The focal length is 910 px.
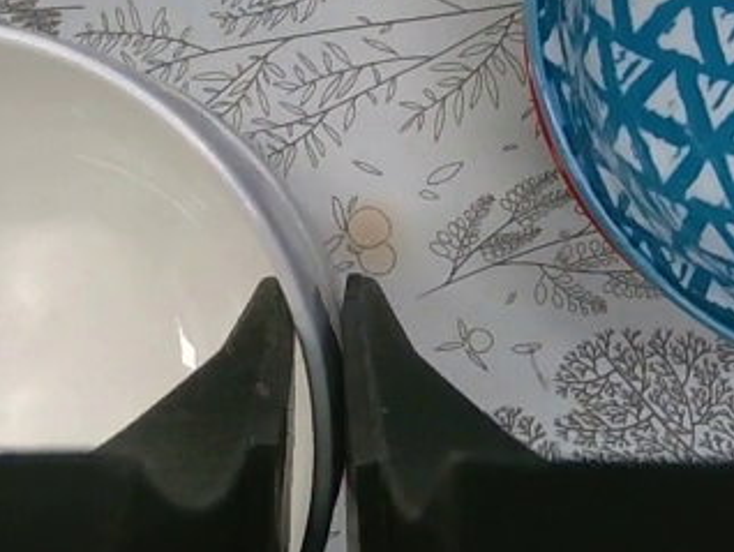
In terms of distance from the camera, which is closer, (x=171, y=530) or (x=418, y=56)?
(x=171, y=530)

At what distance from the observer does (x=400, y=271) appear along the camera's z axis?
21.5cm

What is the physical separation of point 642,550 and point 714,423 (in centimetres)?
19.2

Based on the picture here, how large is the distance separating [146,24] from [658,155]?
0.405 ft

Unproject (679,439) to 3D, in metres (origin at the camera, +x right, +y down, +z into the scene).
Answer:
(0.071, 0.037, 0.213)

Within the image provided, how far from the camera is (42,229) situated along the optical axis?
165mm

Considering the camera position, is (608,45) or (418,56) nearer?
(608,45)

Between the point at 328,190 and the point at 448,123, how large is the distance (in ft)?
0.106

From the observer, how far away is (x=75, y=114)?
147 millimetres

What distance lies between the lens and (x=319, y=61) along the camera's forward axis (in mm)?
213

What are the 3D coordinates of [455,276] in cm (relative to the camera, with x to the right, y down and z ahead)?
(2.1, 0.0, 21.4)

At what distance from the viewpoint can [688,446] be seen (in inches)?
8.37

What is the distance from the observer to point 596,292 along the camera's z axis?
0.212m

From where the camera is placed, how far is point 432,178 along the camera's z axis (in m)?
0.213

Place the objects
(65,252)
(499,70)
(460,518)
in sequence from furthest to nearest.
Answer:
(499,70), (65,252), (460,518)

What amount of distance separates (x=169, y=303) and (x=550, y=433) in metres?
0.096

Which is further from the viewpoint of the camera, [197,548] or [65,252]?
[65,252]

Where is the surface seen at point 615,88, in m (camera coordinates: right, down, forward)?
(0.046, -0.035, 0.169)

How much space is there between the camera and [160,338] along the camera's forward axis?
170 mm

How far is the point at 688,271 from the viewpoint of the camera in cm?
13.9

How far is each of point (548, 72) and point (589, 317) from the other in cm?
9.1

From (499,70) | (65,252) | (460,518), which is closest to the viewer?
(460,518)

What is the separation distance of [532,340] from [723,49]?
0.077m
